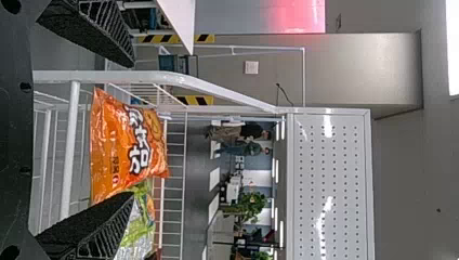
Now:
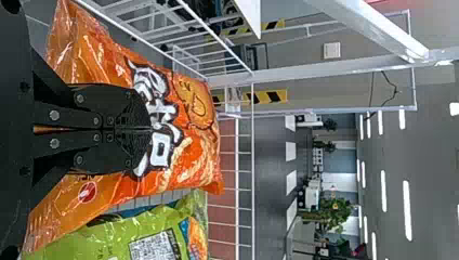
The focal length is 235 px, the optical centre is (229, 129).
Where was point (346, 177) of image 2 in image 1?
[263, 173]
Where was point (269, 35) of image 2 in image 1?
[200, 49]
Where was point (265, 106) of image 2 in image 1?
[194, 110]
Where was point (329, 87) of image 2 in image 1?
hidden
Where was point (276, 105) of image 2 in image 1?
[203, 108]
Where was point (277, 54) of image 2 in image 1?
[207, 66]
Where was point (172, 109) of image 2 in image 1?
[145, 131]
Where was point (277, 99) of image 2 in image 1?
[204, 103]
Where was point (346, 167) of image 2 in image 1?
[264, 164]
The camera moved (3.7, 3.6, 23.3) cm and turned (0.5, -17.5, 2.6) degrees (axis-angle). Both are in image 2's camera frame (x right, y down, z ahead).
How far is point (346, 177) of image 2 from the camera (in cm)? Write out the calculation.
Same point in image 1: (263, 173)
Lens distortion: small
Corrected for the turn = (263, 173) rotated by (-0.5, 17.5, -2.6) degrees = (345, 176)
Parallax in x = 345 − 346 = -1 px, too small to triangulate
Depth by eye ≈ 631.4 cm
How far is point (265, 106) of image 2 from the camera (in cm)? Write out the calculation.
Same point in image 1: (194, 110)
Lens distortion: small
Corrected for the turn = (194, 110) rotated by (-0.5, 17.5, -2.6) degrees = (266, 112)
Parallax in y = 112 − 106 = 6 px, too small to triangulate
Depth by eye ≈ 209.4 cm
